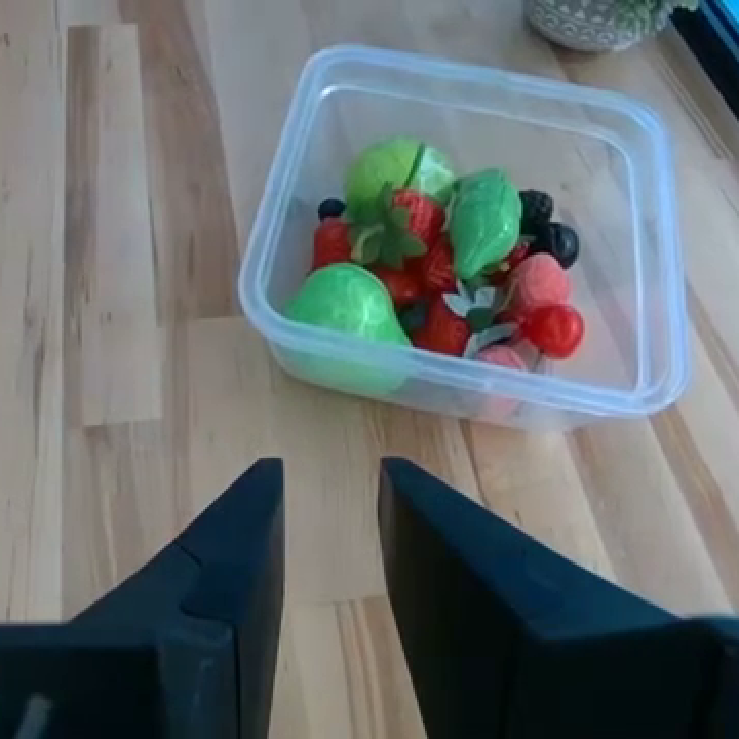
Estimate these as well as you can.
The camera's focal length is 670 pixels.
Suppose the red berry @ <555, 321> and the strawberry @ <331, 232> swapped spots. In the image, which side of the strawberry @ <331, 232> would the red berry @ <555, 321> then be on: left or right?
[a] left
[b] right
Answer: [a] left
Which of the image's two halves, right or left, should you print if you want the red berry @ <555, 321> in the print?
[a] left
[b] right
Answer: [b] right
